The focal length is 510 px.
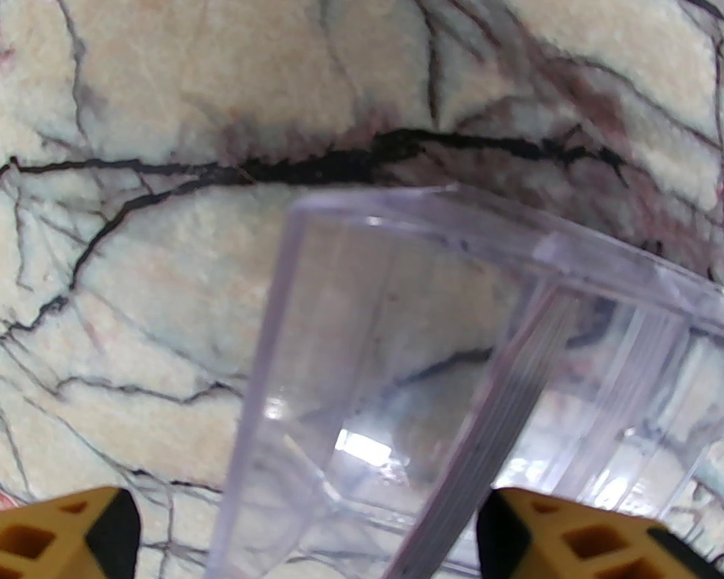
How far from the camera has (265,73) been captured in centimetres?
11.7

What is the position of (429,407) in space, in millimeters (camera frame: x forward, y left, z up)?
(137, -19, -33)

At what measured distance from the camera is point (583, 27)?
103 mm

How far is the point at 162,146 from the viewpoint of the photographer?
0.412 ft

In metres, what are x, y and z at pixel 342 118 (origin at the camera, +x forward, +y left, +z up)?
(0.118, 0.004, 0.042)

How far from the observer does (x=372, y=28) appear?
11.1cm

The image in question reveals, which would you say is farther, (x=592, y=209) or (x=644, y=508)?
(x=644, y=508)

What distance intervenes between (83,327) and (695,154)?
0.632ft

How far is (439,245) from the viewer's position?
12.3 centimetres

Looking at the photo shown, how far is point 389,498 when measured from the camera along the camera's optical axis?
148mm

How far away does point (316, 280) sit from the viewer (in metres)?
0.13

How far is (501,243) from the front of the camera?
12.0cm

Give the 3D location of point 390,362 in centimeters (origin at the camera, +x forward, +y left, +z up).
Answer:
(13.4, -0.8, -1.9)

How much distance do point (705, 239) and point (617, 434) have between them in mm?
63

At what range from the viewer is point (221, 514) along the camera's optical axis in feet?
0.53

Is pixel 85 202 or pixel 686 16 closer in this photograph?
pixel 686 16

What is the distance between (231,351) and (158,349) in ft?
0.08

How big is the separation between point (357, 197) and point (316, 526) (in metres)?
0.11

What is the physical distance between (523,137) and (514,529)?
0.288 ft

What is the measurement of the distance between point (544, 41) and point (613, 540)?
4.31 inches
